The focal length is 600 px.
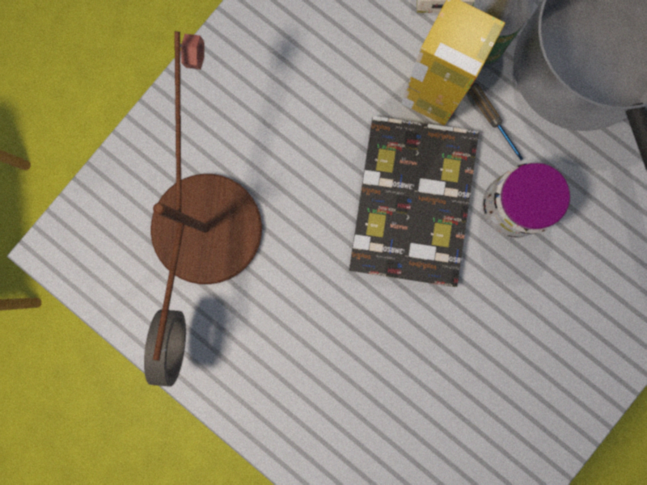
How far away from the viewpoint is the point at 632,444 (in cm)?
155.2

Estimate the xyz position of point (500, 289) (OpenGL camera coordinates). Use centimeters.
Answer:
(24.4, -6.5, -82.3)

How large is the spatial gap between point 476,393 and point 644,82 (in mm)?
494

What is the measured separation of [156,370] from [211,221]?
22.6cm

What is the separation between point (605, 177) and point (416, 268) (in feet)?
0.971

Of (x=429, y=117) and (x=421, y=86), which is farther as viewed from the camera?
(x=429, y=117)

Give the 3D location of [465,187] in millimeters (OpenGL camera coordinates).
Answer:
(194, 76, -816)

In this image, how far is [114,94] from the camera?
5.428 ft

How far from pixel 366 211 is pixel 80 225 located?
0.405m

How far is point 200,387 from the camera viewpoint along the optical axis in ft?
2.704

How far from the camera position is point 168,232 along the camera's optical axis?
2.712ft

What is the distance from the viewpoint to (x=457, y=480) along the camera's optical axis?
0.807 m

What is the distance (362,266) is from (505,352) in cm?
22.9

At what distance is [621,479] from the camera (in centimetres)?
154.7

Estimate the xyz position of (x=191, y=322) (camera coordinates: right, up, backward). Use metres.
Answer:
(-0.184, -0.112, -0.831)

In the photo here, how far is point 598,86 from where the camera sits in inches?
32.92

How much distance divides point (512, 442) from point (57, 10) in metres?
1.618

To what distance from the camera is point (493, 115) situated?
824 mm

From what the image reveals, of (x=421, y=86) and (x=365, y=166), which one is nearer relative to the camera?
(x=421, y=86)

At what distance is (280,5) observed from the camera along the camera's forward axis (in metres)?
0.860
